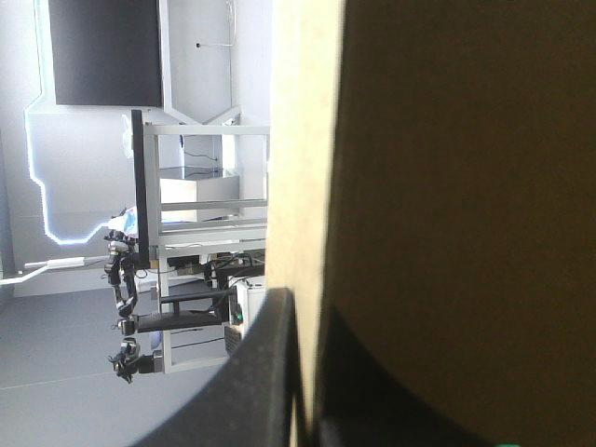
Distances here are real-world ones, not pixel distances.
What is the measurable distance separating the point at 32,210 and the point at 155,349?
2.724 m

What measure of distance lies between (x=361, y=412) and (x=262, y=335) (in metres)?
0.030

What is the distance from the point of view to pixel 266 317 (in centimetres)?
9.9

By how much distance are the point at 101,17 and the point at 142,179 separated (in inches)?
132.30

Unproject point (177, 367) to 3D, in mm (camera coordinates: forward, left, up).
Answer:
(3228, 815, -1159)

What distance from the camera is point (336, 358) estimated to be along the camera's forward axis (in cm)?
8.3

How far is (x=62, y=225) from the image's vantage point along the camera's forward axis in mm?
4965

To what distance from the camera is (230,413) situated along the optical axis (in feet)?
0.218

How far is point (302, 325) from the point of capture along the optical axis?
0.101m

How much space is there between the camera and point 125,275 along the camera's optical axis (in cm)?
289.5

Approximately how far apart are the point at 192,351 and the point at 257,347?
11.867 ft

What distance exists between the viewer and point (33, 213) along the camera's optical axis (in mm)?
4935

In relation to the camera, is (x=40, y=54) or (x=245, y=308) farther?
(x=40, y=54)

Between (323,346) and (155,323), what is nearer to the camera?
(323,346)

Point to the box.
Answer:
[466,186]

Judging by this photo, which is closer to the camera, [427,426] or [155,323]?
[427,426]

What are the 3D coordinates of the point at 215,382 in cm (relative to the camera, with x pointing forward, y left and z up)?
(7.6, 1.3, -3.0)

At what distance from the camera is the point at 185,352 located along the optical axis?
3439 millimetres
